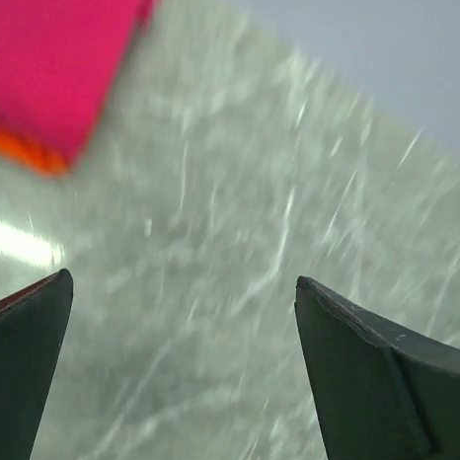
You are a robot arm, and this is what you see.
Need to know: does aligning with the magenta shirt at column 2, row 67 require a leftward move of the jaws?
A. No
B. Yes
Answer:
B
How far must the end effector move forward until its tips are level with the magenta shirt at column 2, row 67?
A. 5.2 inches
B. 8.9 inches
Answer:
B
